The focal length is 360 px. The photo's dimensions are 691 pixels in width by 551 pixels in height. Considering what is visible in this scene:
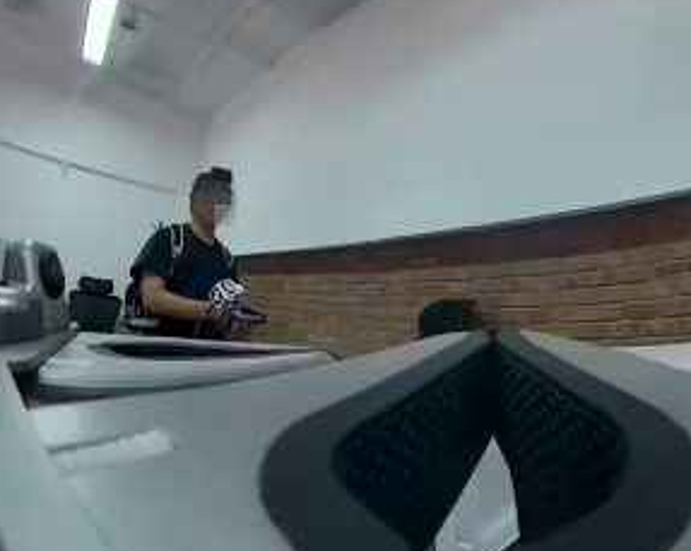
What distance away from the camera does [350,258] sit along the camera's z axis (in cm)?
215.9

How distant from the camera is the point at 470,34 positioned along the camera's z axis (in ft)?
4.30

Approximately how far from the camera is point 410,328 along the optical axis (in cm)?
175.9

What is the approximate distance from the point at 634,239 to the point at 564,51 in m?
0.73

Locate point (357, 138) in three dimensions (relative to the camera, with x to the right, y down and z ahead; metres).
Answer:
(0.035, -0.731, 1.938)

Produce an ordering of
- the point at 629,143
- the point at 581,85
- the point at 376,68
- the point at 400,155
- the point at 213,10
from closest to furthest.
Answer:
the point at 629,143 < the point at 581,85 < the point at 400,155 < the point at 376,68 < the point at 213,10

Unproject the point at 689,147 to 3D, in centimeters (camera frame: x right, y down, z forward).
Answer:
(92.2, -29.8, 64.8)

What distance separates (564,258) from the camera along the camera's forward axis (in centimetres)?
112.3

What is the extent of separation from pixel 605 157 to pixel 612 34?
18.29 inches

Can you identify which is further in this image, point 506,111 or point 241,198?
point 241,198

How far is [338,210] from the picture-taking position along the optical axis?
6.676 ft

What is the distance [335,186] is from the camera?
2.07 m

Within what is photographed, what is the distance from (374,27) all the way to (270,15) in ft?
3.63

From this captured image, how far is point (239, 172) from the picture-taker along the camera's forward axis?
343.5cm

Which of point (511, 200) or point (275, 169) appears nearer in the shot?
point (511, 200)

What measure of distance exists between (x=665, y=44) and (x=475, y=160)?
822 millimetres

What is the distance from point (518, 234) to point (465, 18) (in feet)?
3.47

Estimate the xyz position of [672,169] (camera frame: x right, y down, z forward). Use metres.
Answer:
(0.885, -0.243, 0.698)

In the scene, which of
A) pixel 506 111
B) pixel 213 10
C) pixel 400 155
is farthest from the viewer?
pixel 213 10

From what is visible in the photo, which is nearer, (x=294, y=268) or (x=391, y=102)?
(x=391, y=102)

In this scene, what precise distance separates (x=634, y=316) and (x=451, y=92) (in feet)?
3.83

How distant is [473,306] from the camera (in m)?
1.36

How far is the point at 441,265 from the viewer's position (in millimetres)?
1599
